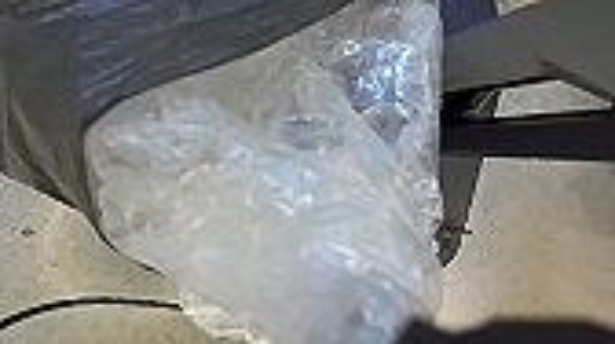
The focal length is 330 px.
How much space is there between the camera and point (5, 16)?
0.481ft

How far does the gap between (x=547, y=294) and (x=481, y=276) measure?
1.038 ft

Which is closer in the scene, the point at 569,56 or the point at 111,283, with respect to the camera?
the point at 569,56

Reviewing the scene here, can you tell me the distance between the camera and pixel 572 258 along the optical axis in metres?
1.152

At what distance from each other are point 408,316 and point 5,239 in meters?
0.692

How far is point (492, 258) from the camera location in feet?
3.322

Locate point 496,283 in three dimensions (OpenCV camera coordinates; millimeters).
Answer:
(583, 344, 1025)

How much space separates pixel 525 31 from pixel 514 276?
1.112 meters

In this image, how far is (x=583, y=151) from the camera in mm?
167

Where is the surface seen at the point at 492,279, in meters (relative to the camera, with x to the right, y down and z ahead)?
(0.568, 0.331, 1.019)

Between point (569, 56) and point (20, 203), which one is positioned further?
point (20, 203)

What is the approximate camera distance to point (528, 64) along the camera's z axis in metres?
0.169

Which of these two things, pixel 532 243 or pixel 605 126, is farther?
pixel 532 243

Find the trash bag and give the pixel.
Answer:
(269,221)

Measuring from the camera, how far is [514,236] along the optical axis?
1.039m

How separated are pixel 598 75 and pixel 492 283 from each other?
1.057 m

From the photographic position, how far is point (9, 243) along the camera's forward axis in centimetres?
55.1

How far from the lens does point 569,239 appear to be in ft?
3.726
